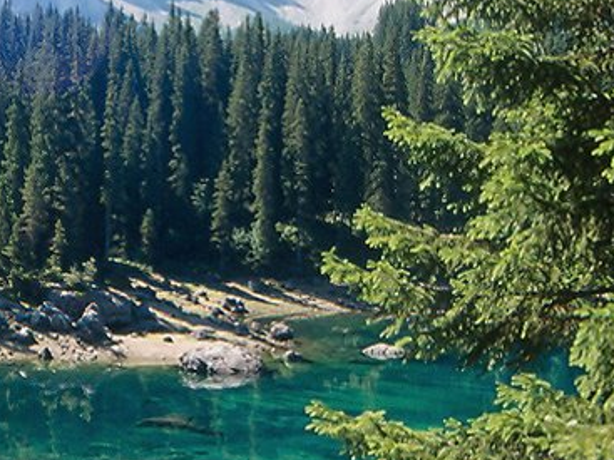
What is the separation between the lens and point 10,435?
40814 mm

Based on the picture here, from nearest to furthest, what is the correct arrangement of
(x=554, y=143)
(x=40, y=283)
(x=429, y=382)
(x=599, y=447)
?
(x=599, y=447), (x=554, y=143), (x=429, y=382), (x=40, y=283)

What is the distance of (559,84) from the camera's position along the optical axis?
9298 millimetres

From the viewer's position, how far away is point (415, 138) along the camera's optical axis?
1008cm

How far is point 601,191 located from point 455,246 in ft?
5.44

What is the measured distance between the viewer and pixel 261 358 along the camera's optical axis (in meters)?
57.4

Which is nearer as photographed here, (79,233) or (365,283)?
(365,283)

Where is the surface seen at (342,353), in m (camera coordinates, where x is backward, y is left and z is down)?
(-60.39, -2.10, 7.59)

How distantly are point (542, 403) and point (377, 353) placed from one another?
51.4 meters

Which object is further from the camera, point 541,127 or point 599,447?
point 541,127

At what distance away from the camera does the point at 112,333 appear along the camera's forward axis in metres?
63.4

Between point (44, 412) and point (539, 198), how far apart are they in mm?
40358

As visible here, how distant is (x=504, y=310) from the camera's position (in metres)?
9.69

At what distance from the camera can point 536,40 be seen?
9785mm

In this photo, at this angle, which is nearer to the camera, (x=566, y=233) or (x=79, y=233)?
(x=566, y=233)

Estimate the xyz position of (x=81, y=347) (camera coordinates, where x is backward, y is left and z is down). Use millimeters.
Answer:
(-58868, 13913, 7222)

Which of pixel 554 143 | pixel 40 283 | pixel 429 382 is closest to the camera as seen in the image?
pixel 554 143

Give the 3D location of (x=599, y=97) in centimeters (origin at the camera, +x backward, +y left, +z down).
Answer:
(-929, -274, -125)

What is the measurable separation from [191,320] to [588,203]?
5982 centimetres

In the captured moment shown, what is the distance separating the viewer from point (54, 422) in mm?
43465

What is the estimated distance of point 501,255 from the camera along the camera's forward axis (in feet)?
30.5

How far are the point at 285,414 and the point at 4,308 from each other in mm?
25348

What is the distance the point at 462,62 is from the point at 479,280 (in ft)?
7.23
